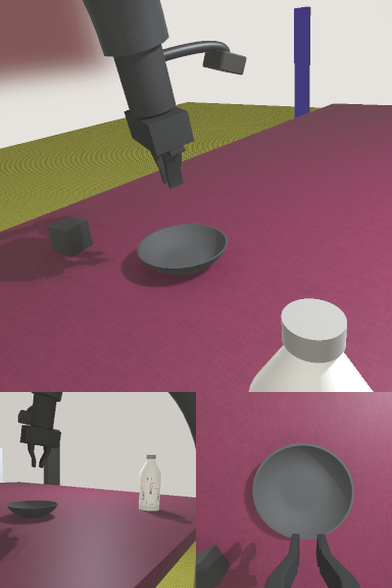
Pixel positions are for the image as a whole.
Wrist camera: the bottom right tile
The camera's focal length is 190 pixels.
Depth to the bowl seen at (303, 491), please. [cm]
27.3cm.

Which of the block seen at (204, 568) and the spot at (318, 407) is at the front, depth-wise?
The spot at (318, 407).

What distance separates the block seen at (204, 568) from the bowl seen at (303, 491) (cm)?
18.6cm.

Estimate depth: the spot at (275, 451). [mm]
232mm.

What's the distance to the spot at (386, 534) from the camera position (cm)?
28.6cm.

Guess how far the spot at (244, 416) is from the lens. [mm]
254mm.

